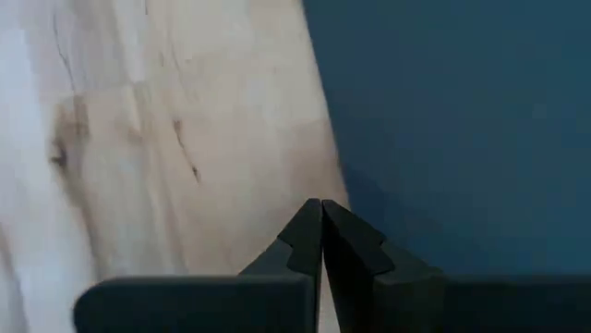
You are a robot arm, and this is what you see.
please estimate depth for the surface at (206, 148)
113 mm
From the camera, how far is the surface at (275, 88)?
114 mm
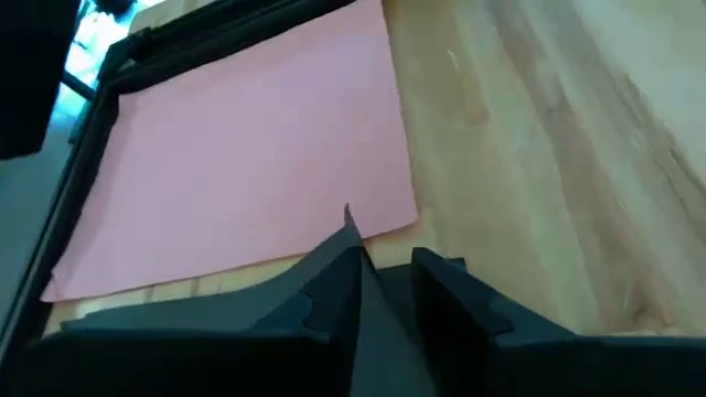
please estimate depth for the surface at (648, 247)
160 mm
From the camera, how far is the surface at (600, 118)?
196 mm
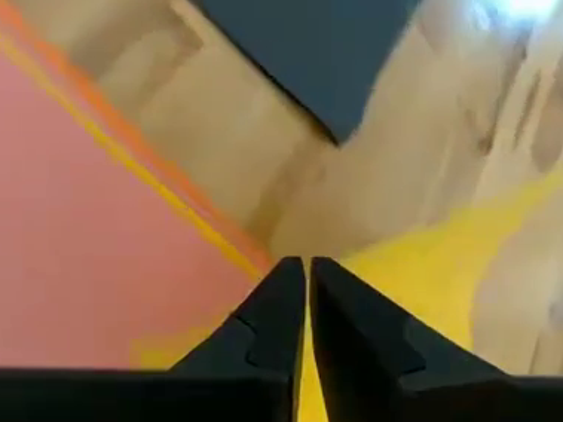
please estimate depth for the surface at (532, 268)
426 mm
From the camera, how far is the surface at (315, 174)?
278 mm
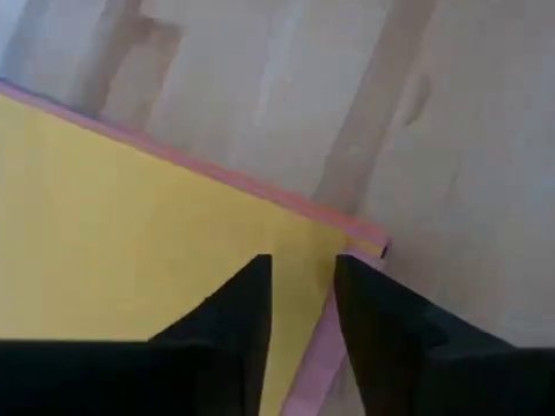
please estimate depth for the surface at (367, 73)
128 mm
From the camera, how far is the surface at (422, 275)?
115 mm
